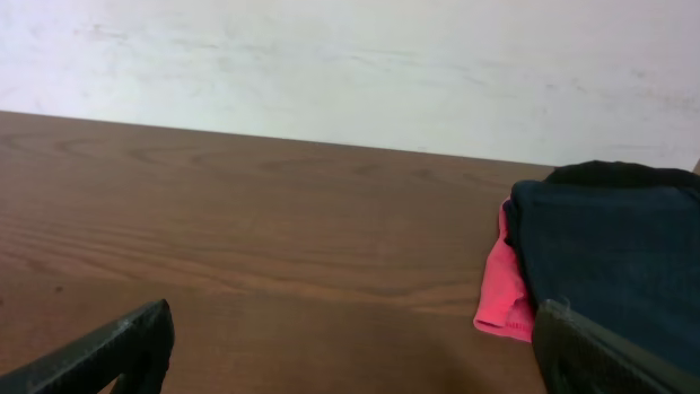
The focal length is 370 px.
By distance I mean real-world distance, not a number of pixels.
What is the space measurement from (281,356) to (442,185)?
1.096ft

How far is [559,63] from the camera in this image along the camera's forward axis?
1.679 feet

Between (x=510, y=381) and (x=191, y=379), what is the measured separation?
9.02 inches

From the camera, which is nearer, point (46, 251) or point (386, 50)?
point (46, 251)

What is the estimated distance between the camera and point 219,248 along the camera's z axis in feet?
1.21

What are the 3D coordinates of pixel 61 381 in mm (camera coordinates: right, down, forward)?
(-48, 31, 61)

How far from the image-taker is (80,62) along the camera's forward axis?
562 mm

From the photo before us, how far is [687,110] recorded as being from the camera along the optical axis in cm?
53.1

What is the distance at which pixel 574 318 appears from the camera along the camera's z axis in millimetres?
81

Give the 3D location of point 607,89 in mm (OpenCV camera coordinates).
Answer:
(374, -156, 525)

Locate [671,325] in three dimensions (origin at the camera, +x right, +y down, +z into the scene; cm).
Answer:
(26.1, 10.5, 29.5)

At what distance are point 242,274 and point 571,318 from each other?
0.30m

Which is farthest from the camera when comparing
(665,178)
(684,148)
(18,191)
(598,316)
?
(684,148)

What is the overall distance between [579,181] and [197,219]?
48.8 cm

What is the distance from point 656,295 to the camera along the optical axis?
32.0 cm

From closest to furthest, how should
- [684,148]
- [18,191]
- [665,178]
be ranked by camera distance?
[18,191]
[665,178]
[684,148]

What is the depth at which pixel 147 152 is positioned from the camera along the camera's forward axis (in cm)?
53.1

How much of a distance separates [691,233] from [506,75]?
0.29 metres

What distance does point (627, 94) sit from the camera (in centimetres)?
52.6

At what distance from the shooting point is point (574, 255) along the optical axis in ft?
1.17

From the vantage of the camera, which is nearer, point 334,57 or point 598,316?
point 598,316

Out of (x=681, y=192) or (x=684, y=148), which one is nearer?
(x=681, y=192)

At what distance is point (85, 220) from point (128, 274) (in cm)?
11.2
